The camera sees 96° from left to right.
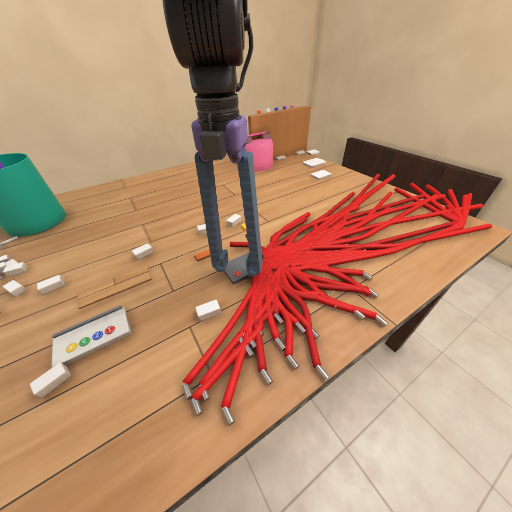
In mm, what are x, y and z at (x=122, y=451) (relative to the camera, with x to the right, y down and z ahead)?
(-201, 295, 345)

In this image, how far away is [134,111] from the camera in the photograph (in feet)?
5.65

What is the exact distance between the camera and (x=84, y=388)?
1.354 ft

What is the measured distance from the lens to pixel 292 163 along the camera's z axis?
1182 mm

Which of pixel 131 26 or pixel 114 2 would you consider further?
pixel 131 26

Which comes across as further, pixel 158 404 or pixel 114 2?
pixel 114 2

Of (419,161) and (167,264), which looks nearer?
(167,264)

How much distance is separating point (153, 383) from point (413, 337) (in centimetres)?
133.7

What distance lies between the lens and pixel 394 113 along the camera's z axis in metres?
1.83

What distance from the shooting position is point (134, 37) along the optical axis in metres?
1.51

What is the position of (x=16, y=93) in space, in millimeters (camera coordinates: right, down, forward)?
(-1441, -978, 1377)

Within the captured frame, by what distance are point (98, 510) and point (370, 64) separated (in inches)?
105.47

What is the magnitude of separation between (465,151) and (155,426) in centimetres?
221.1

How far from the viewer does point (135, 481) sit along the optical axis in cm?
32.0

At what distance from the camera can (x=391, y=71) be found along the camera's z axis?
1.74 metres

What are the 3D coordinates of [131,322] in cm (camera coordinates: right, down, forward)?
(-27.8, 14.9, 51.1)

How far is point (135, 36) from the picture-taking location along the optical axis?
4.953 ft

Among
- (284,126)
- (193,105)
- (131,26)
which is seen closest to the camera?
(284,126)

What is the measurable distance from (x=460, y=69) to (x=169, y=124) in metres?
2.04

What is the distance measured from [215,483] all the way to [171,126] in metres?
2.26

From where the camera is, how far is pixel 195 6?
250 mm

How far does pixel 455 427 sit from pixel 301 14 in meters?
2.98

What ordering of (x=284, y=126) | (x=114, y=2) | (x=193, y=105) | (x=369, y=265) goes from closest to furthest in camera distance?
(x=369, y=265) → (x=284, y=126) → (x=114, y=2) → (x=193, y=105)
